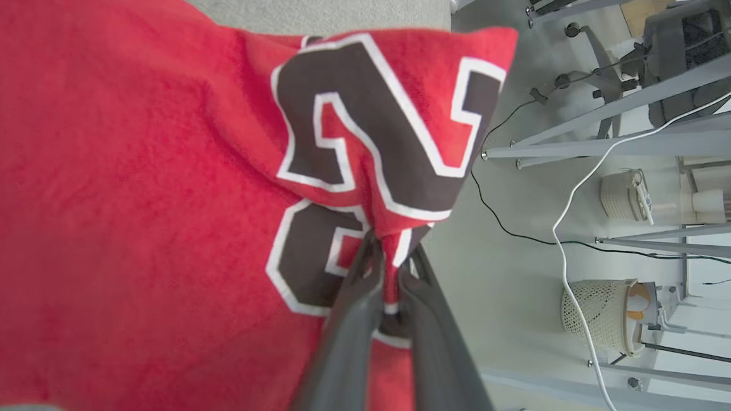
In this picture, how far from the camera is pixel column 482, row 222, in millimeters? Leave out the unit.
1045

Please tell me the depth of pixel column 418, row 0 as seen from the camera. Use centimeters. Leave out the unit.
29

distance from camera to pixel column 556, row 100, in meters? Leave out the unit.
1.50

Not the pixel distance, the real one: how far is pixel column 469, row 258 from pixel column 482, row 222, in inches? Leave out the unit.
6

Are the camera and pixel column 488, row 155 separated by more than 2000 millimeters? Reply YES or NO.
NO

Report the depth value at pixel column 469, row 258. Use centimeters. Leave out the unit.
98

